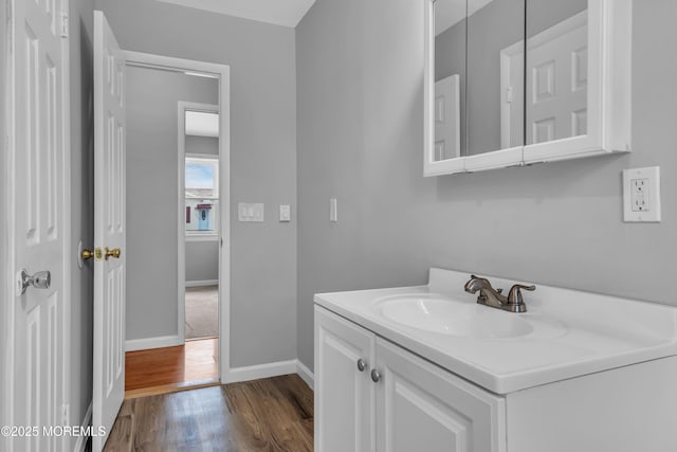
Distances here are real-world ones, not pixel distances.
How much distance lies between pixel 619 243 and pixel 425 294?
0.58 metres

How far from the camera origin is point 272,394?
2.60 metres

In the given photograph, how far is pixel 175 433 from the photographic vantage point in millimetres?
2098

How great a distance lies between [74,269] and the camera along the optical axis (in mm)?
1826

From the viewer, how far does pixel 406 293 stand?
141 centimetres

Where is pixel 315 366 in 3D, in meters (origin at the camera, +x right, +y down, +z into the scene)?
(-0.08, 0.46, 1.39)

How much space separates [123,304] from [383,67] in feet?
6.34

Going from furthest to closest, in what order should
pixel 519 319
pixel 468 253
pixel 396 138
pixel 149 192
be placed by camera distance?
pixel 149 192 > pixel 396 138 > pixel 468 253 > pixel 519 319

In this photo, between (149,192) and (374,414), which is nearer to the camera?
(374,414)

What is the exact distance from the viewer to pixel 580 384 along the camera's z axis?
742 mm

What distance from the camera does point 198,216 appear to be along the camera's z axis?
6.78m

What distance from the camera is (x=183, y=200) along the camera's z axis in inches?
143

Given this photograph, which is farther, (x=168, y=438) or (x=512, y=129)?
(x=168, y=438)

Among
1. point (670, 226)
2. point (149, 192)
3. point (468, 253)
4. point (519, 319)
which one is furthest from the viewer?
point (149, 192)

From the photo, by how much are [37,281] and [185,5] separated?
2.25 meters

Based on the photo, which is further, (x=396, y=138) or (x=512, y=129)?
(x=396, y=138)

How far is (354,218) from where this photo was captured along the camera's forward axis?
2.20 metres

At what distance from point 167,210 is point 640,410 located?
344 centimetres

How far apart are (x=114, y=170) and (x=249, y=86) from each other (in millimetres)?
1108

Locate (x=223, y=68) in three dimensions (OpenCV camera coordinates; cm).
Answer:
(-77, -105, 281)

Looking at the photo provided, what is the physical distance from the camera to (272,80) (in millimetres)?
2949

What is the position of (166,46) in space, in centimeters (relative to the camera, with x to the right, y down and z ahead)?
(-109, -114, 267)

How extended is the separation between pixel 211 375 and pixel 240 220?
110cm
